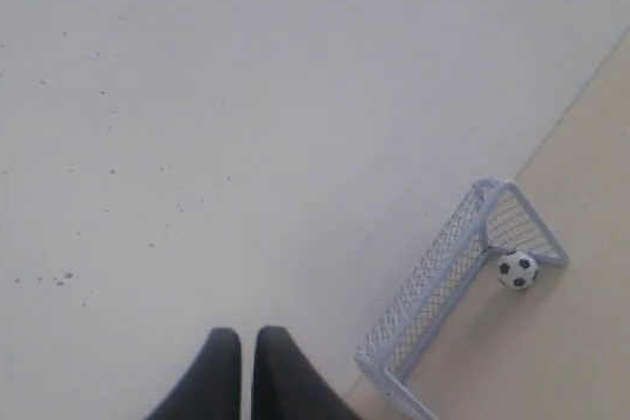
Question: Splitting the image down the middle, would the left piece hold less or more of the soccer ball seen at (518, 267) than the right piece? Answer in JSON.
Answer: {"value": "less"}

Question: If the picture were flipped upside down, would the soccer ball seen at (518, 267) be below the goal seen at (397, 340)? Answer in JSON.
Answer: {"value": "yes"}

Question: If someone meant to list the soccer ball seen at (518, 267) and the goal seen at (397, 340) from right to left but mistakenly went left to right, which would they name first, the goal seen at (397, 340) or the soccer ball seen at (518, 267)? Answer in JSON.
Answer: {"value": "the goal"}

